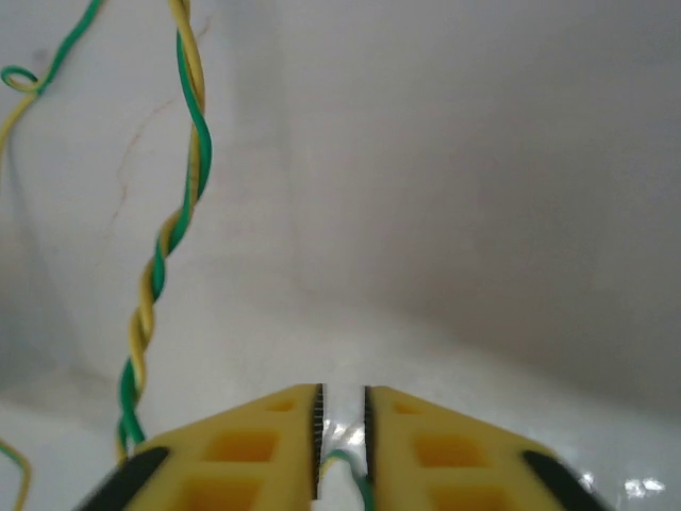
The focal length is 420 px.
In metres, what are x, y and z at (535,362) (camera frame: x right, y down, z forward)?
(0.048, 0.026, 0.101)

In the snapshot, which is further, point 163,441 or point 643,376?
point 643,376

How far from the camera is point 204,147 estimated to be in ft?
0.422

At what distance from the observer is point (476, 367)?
10.7 centimetres

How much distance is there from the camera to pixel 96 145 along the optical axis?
151mm

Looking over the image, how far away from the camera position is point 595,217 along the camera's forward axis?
92mm

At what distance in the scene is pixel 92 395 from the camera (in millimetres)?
172

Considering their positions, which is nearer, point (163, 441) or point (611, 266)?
point (163, 441)

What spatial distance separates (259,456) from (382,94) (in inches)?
3.44

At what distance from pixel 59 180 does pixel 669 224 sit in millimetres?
195

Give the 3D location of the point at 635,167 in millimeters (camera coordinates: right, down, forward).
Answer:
(63, -19, 87)

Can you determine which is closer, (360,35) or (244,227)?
(360,35)

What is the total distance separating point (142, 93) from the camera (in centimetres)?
13.9

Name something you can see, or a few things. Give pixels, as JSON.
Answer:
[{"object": "green-and-yellow cable", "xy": [341, 455]}]

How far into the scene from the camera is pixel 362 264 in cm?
11.6

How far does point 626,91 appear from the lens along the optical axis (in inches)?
3.40

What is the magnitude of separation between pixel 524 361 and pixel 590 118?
0.057m

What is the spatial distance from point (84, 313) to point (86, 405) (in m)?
0.041
